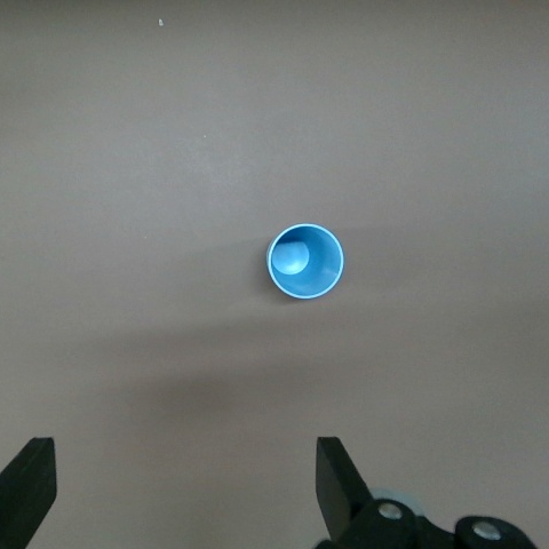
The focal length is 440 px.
In the gripper's forward direction, the gap from the tips to the blue cup measures four hundred four millimetres.
For the fingers to line up with the blue cup, the hand should shift one hundred twenty-three millimetres to the right.
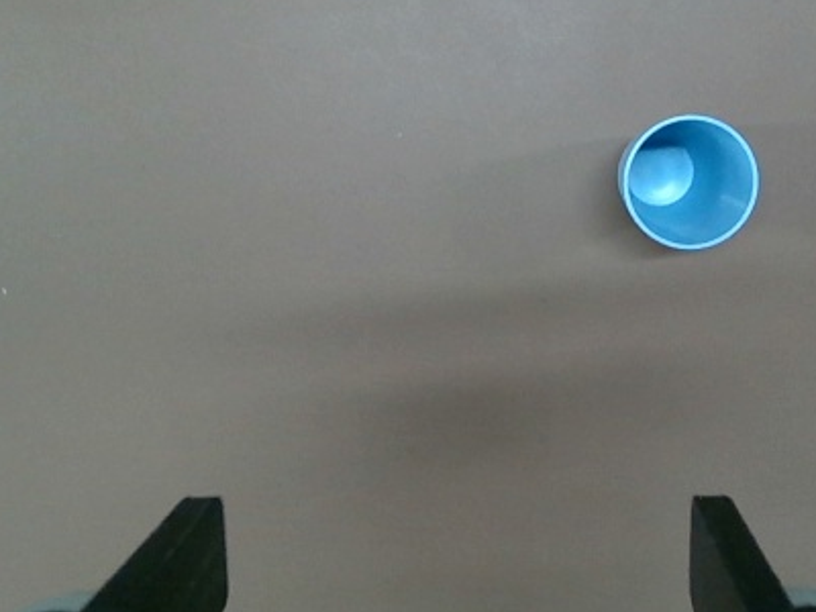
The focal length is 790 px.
In the gripper's forward direction, the gap from the tips to the blue cup measures four hundred two millimetres.
For the fingers to line up with the blue cup, the hand should shift one hundred thirty-six millimetres to the right.
